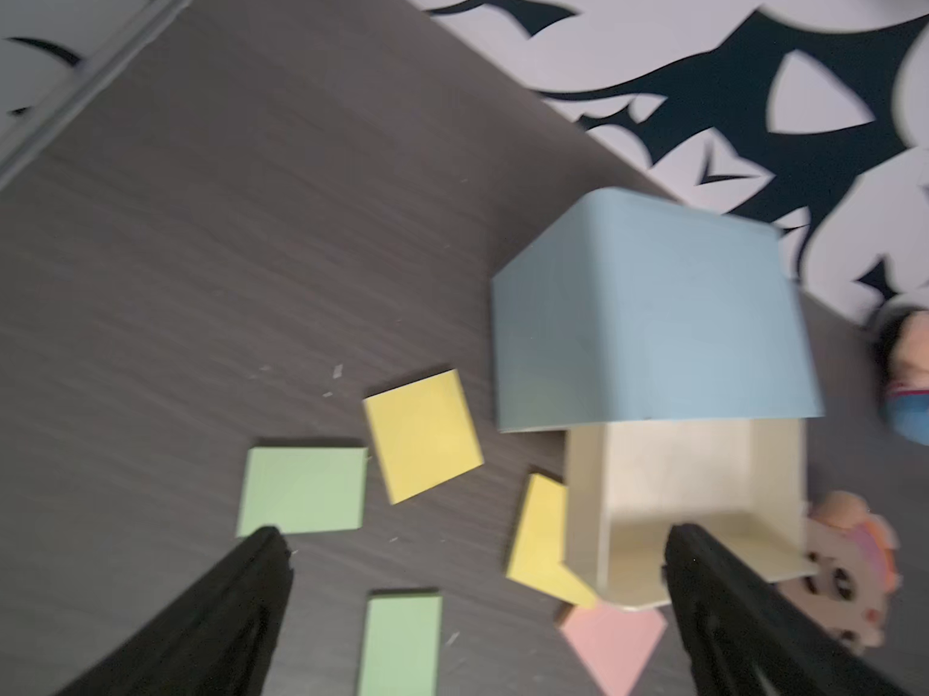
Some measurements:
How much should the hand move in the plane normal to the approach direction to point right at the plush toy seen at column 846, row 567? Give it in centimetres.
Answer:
right: 32.3, down: 24.6
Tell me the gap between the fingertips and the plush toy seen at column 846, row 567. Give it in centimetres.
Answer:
43.5
